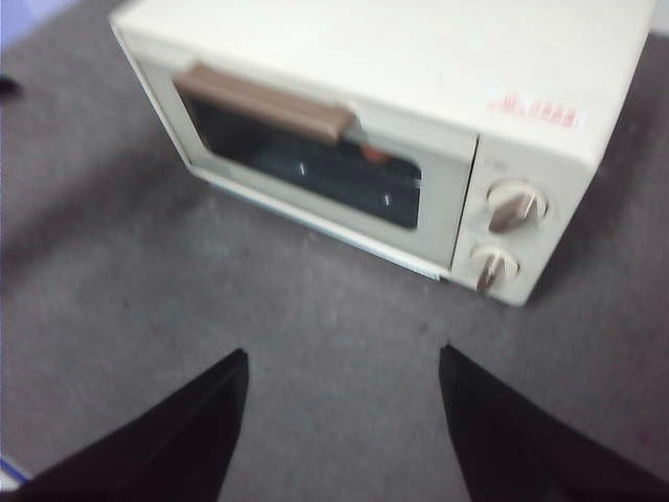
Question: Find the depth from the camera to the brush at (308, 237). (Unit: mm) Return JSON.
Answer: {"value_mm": null}

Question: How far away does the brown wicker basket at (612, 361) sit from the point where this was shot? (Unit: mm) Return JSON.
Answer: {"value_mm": null}

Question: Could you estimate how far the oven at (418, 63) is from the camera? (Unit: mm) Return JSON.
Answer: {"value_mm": 302}

